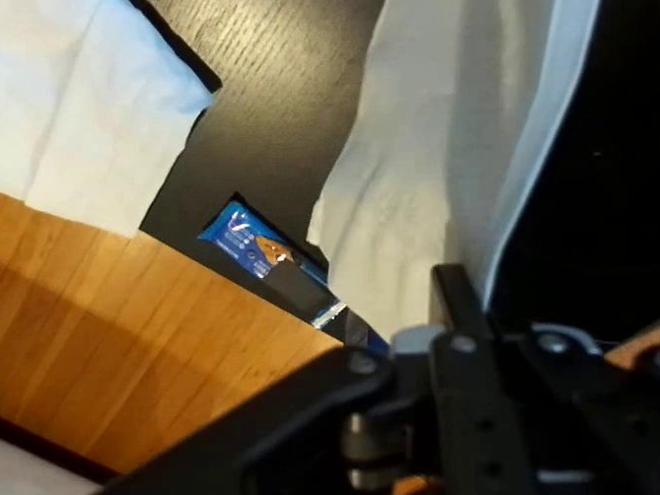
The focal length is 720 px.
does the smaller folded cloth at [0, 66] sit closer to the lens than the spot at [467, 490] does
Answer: no
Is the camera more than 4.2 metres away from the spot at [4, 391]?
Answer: no
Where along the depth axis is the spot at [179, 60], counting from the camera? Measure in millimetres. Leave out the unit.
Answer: 524
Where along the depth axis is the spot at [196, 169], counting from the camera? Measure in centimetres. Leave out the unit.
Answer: 59.0
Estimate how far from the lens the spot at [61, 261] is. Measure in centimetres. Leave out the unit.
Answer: 156.8
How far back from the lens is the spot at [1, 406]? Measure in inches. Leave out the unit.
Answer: 71.7
